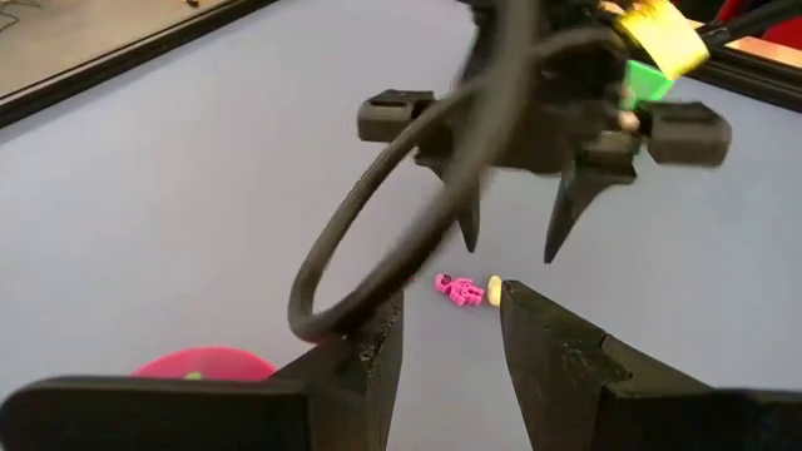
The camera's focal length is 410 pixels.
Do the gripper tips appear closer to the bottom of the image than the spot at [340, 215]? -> Yes.
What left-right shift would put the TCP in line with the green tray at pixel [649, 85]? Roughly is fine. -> Right by 231 millimetres.
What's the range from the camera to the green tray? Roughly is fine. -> 398 millimetres.
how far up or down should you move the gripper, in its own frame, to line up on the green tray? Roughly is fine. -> Up by 53 millimetres.
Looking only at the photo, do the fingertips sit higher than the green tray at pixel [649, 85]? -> No.
